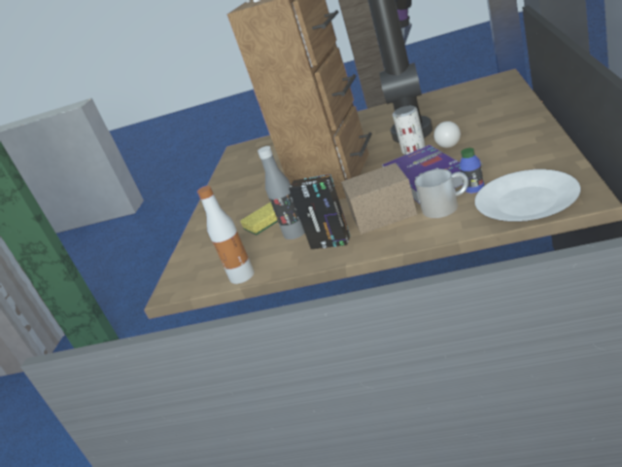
the bottle at pixel 471,170 distance from lens ... 136 centimetres
measured depth of the sponge at pixel 259,220 ... 154 centimetres
shallower of pixel 533,174 and the can at pixel 408,128 ... pixel 533,174
the mug at pixel 440,195 z distance from camera ... 131 centimetres
dist the bottle at pixel 471,170 to pixel 433,187 ... 12 centimetres
pixel 433,187 vs pixel 281,134 closest ... pixel 433,187
viewer distance to pixel 91,303 ... 258 centimetres
camera-to-pixel 261,228 distance ... 154 centimetres
